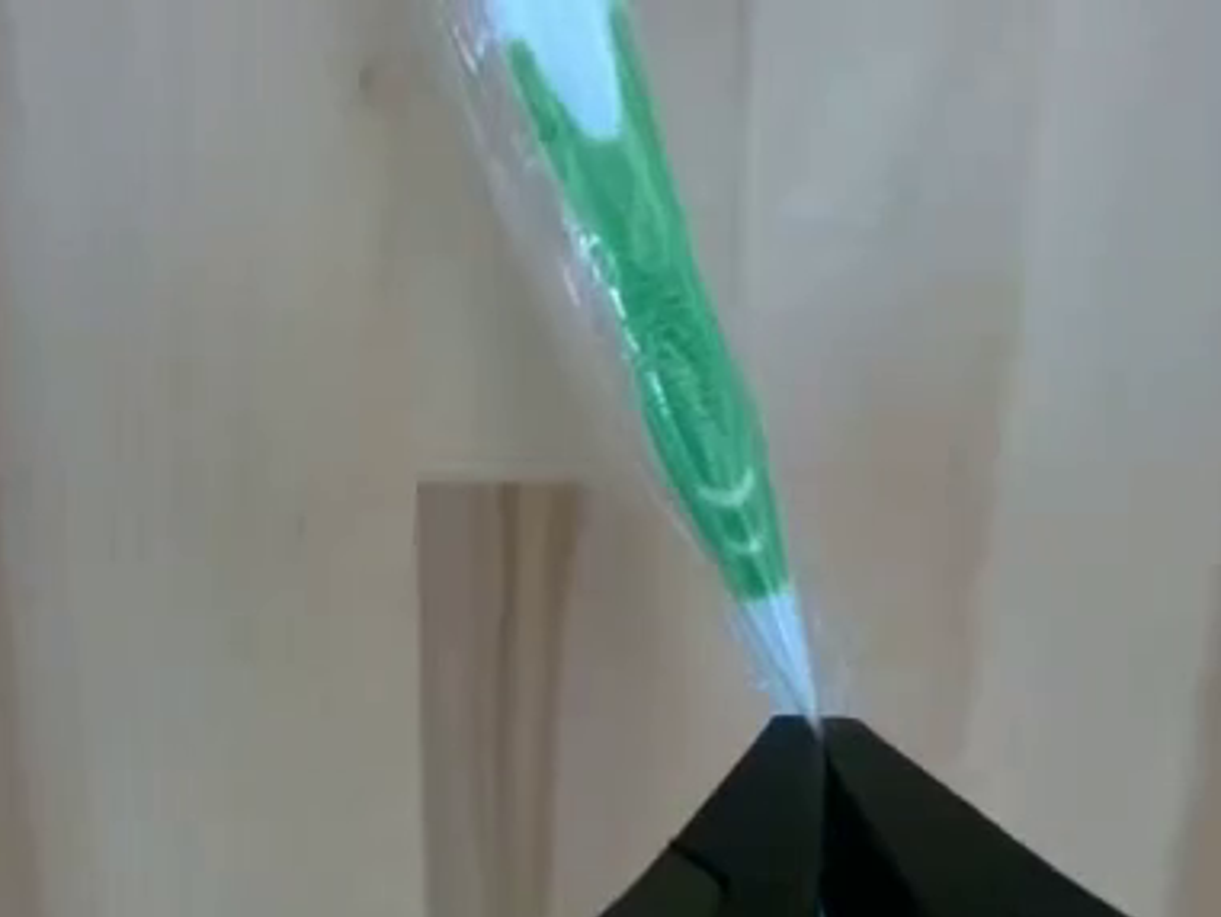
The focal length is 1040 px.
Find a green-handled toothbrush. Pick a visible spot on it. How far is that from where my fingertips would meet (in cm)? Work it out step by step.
Where the fingertips would meet: pixel (818, 757), depth: about 10.9 cm
Green-handled toothbrush: pixel (700, 379), depth: about 14.9 cm
Forward = object depth - fingertip depth = 14.9 - 10.9 = 4.0 cm
Right of the fingertips: about -1.3 cm
Down from the fingertips: about -4.7 cm
Distance = sqrt(forward^2 + right^2 + down^2) = sqrt(4.0^2 + (-1.3)^2 + (-4.7)^2) = 6.3 cm
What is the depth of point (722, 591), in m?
0.157
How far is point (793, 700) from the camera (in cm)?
16.4
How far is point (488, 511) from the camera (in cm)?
14.8
